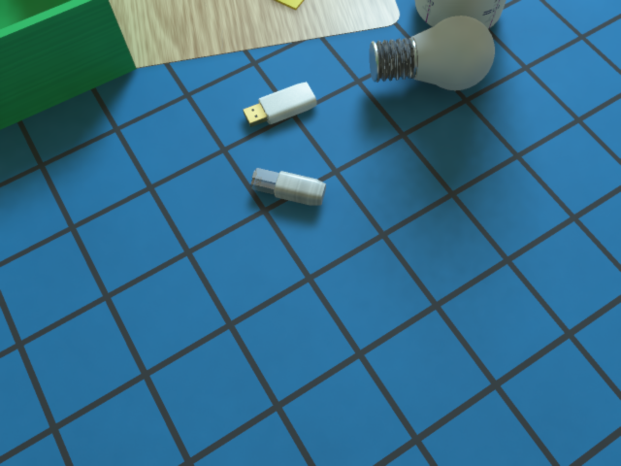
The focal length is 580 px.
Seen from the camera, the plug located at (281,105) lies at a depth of 370 millimetres.
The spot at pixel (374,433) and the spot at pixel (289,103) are 204 millimetres apart.
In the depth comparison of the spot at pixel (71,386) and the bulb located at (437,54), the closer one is the spot at pixel (71,386).
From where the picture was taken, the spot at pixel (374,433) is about 294 millimetres away.
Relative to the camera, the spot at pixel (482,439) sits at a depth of 292 millimetres.
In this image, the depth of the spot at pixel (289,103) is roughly 371 millimetres.
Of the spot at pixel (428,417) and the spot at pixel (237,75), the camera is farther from the spot at pixel (237,75).
